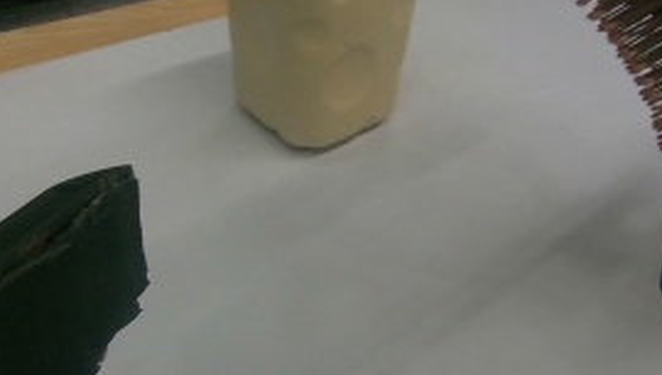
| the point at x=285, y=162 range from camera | 30.4 centimeters |
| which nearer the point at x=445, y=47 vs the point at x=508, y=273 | the point at x=508, y=273 |
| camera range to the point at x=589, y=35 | 45.2 centimeters |
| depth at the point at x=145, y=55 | 37.7 centimeters |
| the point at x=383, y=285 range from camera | 24.7 centimeters |
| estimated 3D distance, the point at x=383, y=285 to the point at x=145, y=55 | 24.5 centimeters |
